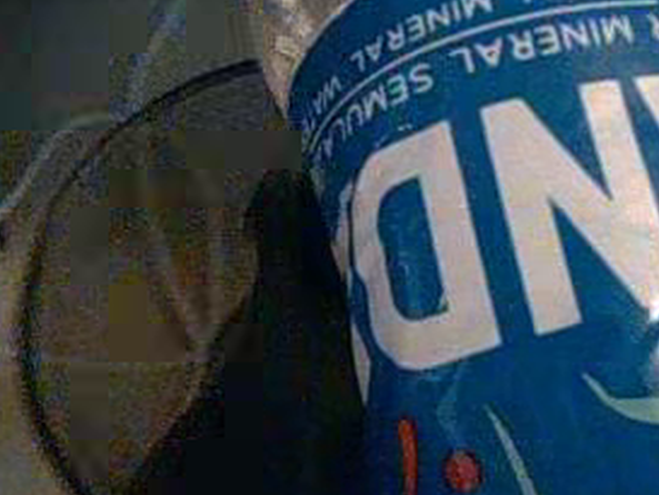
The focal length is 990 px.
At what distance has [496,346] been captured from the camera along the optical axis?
6.1 cm

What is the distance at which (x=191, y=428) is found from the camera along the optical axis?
0.208 ft

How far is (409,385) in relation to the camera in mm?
65

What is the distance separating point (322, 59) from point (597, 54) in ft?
0.070

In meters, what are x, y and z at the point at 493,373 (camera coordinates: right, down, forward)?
(0.010, 0.008, 0.061)

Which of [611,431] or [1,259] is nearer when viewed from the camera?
[611,431]

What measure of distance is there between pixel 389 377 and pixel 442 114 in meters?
0.018

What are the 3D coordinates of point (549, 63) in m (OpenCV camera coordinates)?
(0.014, -0.012, 0.061)

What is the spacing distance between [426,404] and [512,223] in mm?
13

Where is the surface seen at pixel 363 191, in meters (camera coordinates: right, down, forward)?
(0.002, -0.004, 0.068)

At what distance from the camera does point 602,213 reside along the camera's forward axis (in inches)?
2.33

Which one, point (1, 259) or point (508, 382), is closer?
point (508, 382)

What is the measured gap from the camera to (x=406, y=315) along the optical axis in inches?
2.55

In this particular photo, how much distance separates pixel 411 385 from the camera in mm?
64

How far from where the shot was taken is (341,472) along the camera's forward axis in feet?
0.211

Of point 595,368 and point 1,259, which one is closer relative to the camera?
point 595,368

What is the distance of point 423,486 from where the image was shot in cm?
6.4

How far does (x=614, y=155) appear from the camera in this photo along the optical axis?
0.059 m
